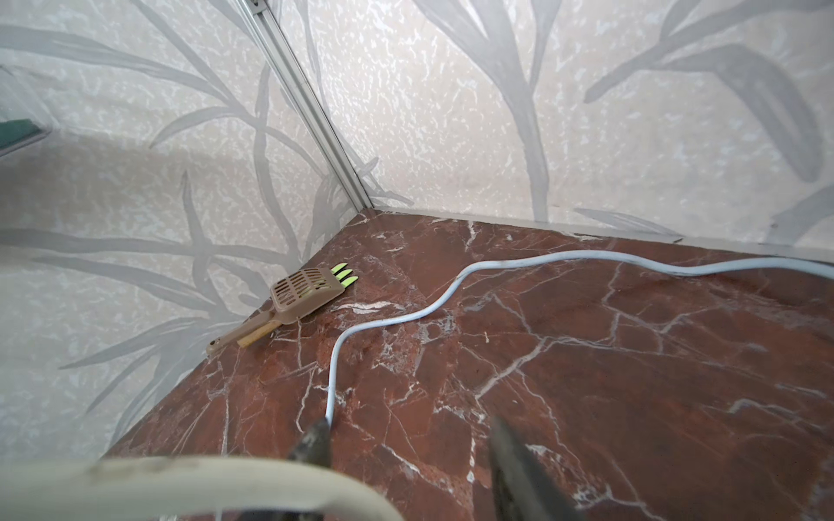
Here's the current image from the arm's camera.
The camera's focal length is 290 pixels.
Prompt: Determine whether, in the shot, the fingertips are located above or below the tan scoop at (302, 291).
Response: below

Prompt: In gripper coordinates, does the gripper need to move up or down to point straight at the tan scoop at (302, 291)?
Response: down

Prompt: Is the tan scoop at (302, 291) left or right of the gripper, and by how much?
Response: 0.154 metres left

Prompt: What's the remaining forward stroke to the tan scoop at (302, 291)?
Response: 0.296 metres

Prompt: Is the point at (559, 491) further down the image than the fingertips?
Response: yes

